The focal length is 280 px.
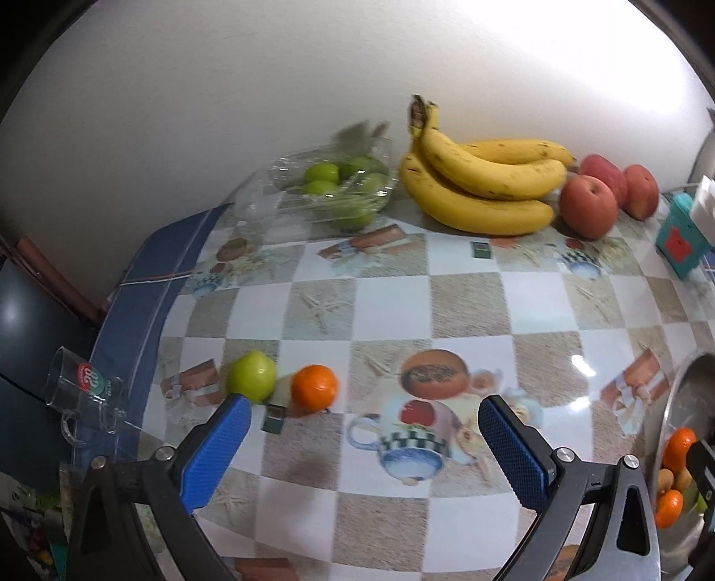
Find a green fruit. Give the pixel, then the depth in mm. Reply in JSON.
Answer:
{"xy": [251, 376], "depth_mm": 198}

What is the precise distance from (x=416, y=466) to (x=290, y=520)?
10.7 centimetres

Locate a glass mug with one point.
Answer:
(82, 392)

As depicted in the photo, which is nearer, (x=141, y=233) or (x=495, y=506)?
(x=495, y=506)

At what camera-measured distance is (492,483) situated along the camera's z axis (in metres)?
0.15

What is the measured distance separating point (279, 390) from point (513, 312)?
0.688 ft

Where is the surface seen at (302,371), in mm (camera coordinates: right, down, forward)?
(-44, 42, 196)

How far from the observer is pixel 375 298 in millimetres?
243

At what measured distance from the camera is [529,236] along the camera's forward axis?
0.799 feet

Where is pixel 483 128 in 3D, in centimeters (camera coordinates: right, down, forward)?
(15.9, -24.3, 27.1)

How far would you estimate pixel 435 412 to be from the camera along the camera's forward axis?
0.612 feet

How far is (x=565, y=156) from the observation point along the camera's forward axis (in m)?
0.21

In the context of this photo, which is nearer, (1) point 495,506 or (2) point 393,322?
(1) point 495,506

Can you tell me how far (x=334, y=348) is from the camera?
229 mm

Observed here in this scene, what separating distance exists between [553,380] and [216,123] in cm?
51.5

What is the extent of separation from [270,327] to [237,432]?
6.66 inches

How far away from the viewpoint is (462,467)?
0.532 feet

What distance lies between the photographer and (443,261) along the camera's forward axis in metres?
0.25

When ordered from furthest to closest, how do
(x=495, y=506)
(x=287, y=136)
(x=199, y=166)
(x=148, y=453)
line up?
1. (x=199, y=166)
2. (x=287, y=136)
3. (x=148, y=453)
4. (x=495, y=506)
